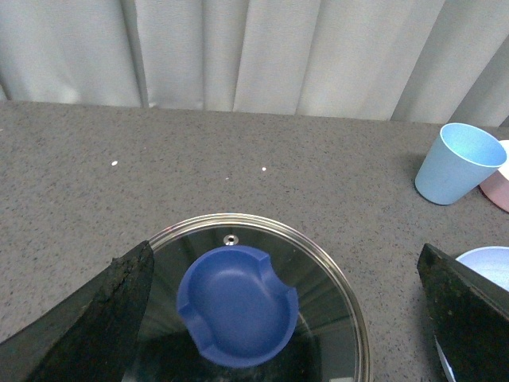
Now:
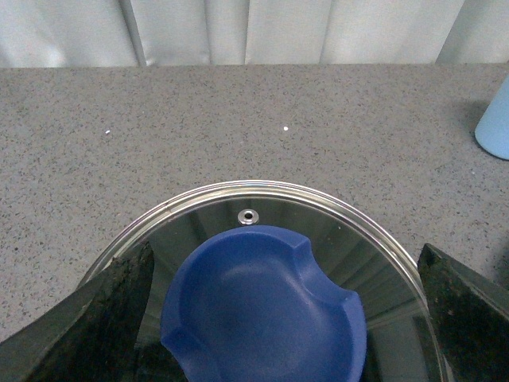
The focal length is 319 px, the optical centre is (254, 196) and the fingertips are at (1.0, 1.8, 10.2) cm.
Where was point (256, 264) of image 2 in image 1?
[235, 270]
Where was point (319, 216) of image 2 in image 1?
[282, 243]
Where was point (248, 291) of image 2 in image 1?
[229, 286]
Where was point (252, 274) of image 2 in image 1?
[232, 276]
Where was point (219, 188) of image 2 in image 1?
[209, 218]
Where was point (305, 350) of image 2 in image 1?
[262, 321]
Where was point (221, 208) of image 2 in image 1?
[209, 233]
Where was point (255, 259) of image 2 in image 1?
[234, 266]
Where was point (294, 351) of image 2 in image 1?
[255, 322]
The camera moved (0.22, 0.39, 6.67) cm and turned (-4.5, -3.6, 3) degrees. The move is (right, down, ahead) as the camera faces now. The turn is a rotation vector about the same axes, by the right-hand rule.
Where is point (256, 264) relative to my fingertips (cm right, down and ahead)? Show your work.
Match in image 1: (235, 270)
Lens distortion: small, but there's too little parallax to triangulate reliably
Depth ≈ 9.8 cm
Right of the camera = (x - centre x) × depth / focal length = (256 - 254) × 9.8 / 319 = 0.1 cm
Down from the camera = (y - centre y) × depth / focal length = (264 - 196) × 9.8 / 319 = 2.1 cm
From the fingertips = (right, down, depth) - fingertips = (0.1, 2.1, 9.8) - (1.0, 1.8, 10.2) = (-0.9, 0.3, -0.4) cm
Between the fingers? yes
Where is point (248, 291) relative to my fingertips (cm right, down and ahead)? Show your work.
Match in image 1: (229, 286)
Lens distortion: small
Without the rotation = (229, 286) rotated by (4.5, 3.6, -3) degrees = (253, 260)
Parallax in y = 260 - 291 = -31 px
Pixels from centre = 260 - 196 = 64 px
Depth = (focal length × move down - pixels from centre × move ahead) / parallax = (319 × 0.39 - 64 × 6.67) / (-31) = (124.41 - 426.88) / (-31) = -302.47 / (-31) = 9.8 cm
Right of the camera = (x - centre x) × depth / focal length = (248 - 254) × 9.8 / 319 = -0.2 cm
Down from the camera = (y - centre y) × depth / focal length = (291 - 196) × 9.8 / 319 = 2.9 cm
From the fingertips = (right, down, depth) - fingertips = (-0.2, 2.9, 9.8) - (1.0, 1.8, 10.2) = (-1.2, 1.1, -0.4) cm
Between the fingers? yes
